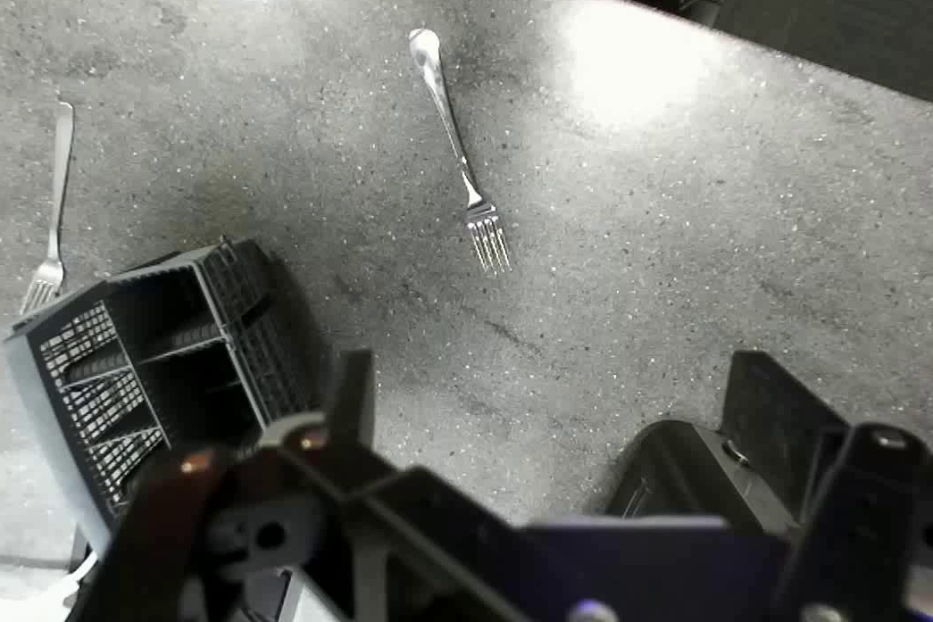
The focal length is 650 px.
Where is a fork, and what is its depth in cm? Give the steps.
Position in the image: (485, 226)
Opposite edges: (419, 29), (499, 271)
Span in pixels = √((499 − 419)² + (271 − 29)²) = 255 px
Physical span ≈ 20.2 cm
Depth = focal length × physical span ÷ span in pixels = 650 × 20.2 ÷ 255 = 51.5 cm
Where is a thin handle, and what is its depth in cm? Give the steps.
Position in the image: (64, 123)
Opposite edges: (52, 258), (67, 102)
Span in pixels = √((67 − 52)² + (258 − 102)²) = 157 px
Physical span ≈ 13.4 cm
Depth = focal length × physical span ÷ span in pixels = 650 × 13.4 ÷ 157 = 55.5 cm
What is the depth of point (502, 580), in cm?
7.5
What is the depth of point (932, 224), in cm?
51.6
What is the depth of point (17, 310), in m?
0.593
